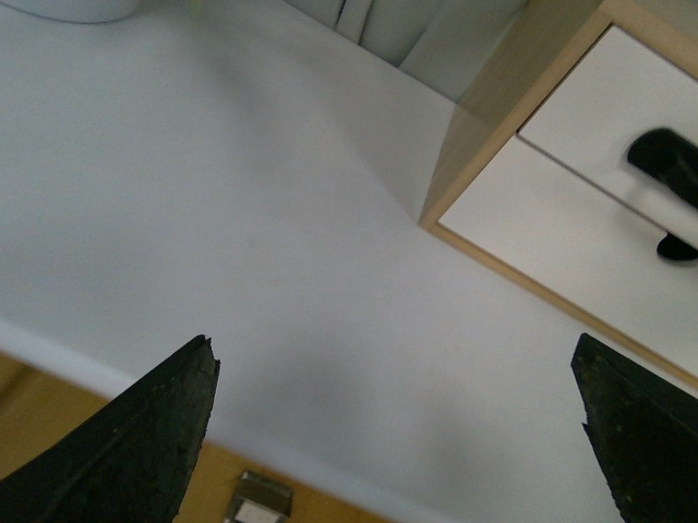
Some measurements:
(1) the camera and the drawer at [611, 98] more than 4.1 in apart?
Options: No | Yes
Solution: Yes
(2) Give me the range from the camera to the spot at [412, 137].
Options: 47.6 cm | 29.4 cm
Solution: 47.6 cm
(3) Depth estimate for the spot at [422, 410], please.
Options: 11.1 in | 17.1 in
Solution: 11.1 in
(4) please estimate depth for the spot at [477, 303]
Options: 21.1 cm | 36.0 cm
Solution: 36.0 cm
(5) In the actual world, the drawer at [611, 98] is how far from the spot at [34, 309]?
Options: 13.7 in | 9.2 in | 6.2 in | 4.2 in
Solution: 13.7 in
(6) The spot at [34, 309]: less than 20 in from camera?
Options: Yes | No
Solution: Yes
